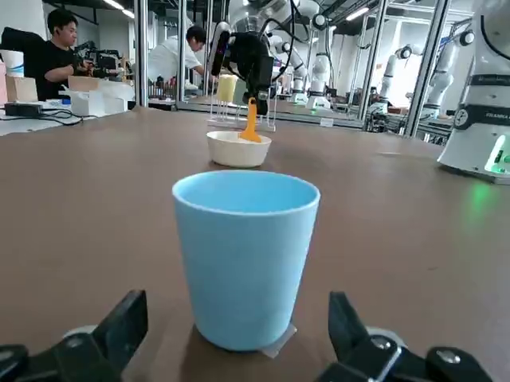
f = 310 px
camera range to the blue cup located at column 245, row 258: 0.135 m
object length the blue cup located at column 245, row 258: 0.098 m
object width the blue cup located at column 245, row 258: 0.062 m
